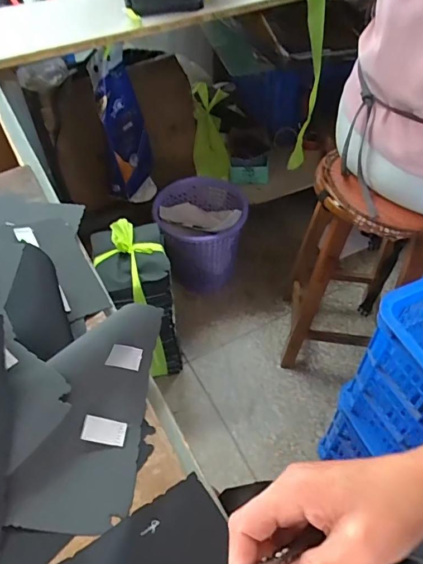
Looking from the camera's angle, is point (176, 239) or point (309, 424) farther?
point (176, 239)

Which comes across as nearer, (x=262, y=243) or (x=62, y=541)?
(x=62, y=541)

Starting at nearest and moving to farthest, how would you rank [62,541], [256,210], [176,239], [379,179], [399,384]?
[62,541] < [399,384] < [379,179] < [176,239] < [256,210]

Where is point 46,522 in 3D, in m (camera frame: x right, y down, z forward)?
(-0.127, 0.185, 0.337)

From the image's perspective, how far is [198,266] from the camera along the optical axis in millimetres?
1438

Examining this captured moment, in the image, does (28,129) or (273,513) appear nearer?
(273,513)

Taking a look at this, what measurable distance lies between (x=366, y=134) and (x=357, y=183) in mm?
100

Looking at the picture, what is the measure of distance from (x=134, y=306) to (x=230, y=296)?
1083 mm

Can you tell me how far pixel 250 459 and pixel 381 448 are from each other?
1.377ft

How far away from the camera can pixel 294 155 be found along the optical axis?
148.6 cm

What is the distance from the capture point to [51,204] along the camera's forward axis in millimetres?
613

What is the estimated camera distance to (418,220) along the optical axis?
0.805 metres

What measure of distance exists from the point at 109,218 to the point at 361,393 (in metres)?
1.034

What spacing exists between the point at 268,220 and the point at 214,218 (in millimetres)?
197

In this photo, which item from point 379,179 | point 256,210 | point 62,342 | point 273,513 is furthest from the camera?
point 256,210

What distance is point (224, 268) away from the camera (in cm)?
145.7

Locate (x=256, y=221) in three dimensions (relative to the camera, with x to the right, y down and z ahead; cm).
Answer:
(16.2, -21.6, 159.6)

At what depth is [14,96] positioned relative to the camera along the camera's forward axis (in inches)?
47.84

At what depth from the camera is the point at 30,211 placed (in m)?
0.591

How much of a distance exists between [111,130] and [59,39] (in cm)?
61.5

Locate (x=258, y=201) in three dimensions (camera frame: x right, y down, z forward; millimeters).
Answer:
(160, -279, 1535)

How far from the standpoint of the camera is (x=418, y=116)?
0.699 meters

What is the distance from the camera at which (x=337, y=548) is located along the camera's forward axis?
0.217m
